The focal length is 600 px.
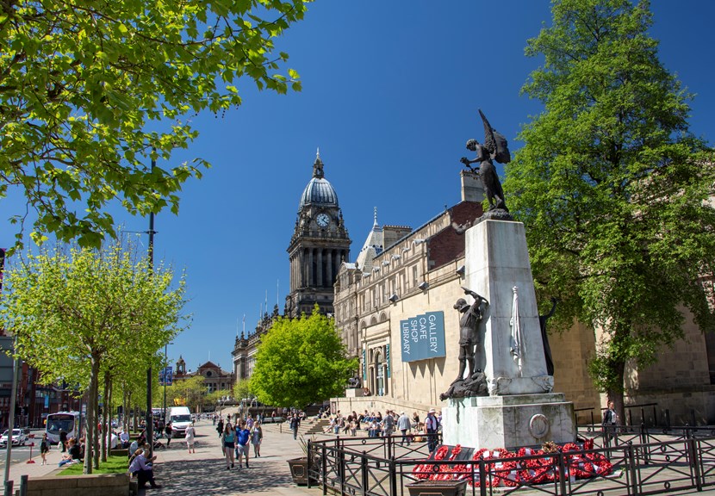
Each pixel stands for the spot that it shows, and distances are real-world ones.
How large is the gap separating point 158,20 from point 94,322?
16.0 meters

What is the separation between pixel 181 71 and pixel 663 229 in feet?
63.2

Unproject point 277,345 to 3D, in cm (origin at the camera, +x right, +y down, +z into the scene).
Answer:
(-797, 978, 6000)

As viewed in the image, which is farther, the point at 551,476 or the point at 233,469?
the point at 233,469

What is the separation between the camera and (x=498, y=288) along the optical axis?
43.8 feet

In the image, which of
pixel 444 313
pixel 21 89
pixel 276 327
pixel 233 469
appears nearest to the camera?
pixel 21 89

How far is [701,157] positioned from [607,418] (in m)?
10.9

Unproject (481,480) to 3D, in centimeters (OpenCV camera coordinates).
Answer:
(199, 373, 960)

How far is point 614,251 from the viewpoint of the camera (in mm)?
22406

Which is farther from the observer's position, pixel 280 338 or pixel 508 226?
pixel 280 338

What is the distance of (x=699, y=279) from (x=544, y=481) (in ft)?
68.7

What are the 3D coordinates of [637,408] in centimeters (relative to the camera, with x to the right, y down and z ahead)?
(1357, 780, 2912)

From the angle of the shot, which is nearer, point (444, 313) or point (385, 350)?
point (444, 313)

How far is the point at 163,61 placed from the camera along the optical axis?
28.6 ft

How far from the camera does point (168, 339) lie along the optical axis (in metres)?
28.6

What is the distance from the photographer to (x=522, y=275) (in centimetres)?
1362

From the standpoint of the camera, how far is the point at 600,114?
79.7ft

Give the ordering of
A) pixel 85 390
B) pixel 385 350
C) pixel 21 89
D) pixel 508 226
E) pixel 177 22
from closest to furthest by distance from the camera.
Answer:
pixel 21 89, pixel 177 22, pixel 508 226, pixel 85 390, pixel 385 350

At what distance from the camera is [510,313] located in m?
13.2

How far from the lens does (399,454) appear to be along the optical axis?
22.5 metres

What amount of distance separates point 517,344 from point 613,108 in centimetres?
1511

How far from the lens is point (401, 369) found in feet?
157

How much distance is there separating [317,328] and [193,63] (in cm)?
5651
